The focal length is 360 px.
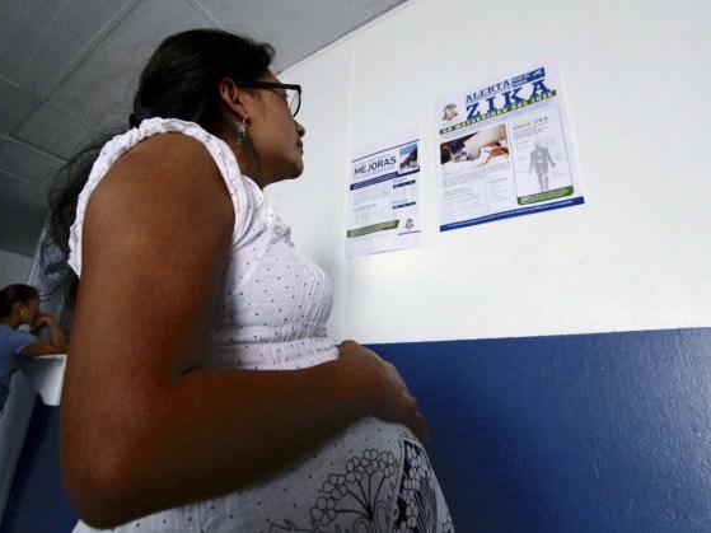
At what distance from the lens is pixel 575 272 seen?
0.83m

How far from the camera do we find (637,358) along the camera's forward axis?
72 centimetres

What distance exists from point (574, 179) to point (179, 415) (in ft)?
3.12

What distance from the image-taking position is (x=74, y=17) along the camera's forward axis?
154cm

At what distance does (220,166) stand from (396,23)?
131 centimetres

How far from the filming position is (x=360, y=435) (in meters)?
0.44

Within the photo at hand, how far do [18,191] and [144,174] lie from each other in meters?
4.04

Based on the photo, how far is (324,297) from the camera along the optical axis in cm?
51

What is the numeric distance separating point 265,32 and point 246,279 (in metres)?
1.57

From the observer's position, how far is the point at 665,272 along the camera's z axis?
74 cm

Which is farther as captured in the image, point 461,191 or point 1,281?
point 1,281

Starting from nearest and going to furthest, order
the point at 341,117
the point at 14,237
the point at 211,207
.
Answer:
the point at 211,207, the point at 341,117, the point at 14,237

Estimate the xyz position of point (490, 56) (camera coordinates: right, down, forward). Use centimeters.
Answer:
(41, -64, 110)

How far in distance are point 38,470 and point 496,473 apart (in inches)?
86.9

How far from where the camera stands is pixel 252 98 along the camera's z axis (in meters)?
0.68

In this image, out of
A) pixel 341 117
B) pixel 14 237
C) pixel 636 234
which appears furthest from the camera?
pixel 14 237

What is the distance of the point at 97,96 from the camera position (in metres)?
1.99

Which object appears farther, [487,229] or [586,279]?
[487,229]

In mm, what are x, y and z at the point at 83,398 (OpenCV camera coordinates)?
(-214, 104, 278)

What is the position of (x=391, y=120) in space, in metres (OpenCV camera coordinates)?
(0.12, -0.51, 1.26)

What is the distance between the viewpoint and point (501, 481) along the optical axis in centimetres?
78

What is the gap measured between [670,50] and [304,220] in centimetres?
111

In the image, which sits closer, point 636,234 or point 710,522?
point 710,522
